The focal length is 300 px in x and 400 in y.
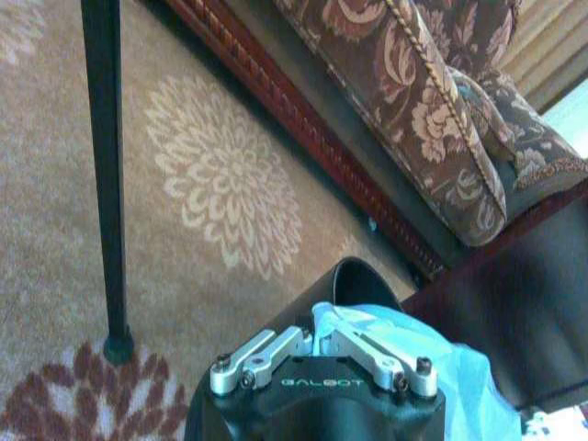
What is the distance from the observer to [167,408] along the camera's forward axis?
0.392 meters

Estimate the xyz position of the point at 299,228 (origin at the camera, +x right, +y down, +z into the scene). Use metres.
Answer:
(0.004, 0.009, 0.839)

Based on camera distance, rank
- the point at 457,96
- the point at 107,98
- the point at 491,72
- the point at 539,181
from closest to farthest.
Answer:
the point at 107,98 → the point at 457,96 → the point at 539,181 → the point at 491,72

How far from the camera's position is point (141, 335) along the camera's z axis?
16.07 inches

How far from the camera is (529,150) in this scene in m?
1.183

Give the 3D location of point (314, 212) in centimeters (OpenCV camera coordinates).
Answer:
(5.0, -2.7, 94.3)

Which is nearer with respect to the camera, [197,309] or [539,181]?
[197,309]

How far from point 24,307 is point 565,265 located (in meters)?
0.889

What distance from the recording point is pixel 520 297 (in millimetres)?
628

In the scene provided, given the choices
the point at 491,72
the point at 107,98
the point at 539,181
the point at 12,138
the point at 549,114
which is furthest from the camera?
the point at 549,114

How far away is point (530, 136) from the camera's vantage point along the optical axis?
122.6 centimetres

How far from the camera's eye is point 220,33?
0.708 meters

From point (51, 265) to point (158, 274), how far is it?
0.134 metres

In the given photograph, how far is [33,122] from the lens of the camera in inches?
16.47

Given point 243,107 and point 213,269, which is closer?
point 213,269

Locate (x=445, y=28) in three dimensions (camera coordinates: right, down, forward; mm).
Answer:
(655, -654, 1330)

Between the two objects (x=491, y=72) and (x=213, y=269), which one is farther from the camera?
(x=491, y=72)

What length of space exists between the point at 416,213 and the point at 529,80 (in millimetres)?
2472

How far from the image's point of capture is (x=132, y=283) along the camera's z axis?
431 millimetres

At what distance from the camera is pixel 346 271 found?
38.7 cm

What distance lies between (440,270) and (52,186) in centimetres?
134.1

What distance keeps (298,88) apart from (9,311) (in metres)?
0.675

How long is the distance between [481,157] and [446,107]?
0.826 feet
